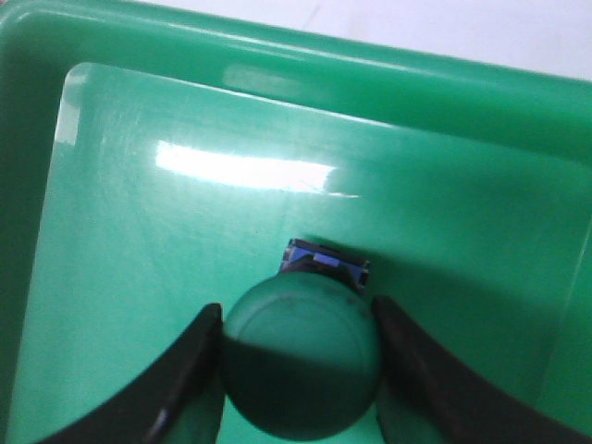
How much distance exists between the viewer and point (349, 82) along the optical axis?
15.4 cm

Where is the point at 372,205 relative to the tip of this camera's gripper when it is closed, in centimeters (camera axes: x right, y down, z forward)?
(2.7, -3.4, 5.8)

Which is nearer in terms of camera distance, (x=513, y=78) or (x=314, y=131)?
(x=513, y=78)

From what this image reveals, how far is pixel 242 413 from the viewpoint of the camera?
0.106 m

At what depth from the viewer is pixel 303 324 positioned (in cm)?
10.3

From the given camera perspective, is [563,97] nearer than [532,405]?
Yes

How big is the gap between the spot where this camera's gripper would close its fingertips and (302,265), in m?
0.031

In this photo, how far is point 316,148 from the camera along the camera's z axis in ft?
0.580

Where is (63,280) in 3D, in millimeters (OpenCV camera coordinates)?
(-99, 30, 197)

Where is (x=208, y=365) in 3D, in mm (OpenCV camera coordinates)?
(-17, 31, 93)

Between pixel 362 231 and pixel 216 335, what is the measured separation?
9.0 cm

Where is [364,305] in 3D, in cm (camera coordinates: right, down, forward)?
(1.7, 2.2, 10.9)

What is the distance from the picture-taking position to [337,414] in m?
0.102

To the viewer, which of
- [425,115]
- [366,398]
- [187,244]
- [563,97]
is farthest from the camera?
[187,244]

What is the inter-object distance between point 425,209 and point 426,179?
1.1cm

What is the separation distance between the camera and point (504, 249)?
0.549 feet

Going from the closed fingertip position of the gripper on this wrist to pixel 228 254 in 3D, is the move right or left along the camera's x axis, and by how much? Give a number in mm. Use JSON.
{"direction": "left", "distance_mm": 30}

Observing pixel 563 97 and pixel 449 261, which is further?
pixel 449 261

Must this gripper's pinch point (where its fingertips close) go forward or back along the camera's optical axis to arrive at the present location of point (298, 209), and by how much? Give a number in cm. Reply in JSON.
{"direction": "forward", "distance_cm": 6.3}

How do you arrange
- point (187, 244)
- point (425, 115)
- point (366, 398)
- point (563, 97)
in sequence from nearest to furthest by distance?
point (366, 398) → point (563, 97) → point (425, 115) → point (187, 244)

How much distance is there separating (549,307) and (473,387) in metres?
0.111

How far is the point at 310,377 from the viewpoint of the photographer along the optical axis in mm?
102

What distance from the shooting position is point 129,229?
7.53 inches

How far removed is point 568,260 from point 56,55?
0.681ft

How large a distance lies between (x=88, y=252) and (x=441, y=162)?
148 mm

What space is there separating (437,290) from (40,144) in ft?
0.558

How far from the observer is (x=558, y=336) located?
16.5cm
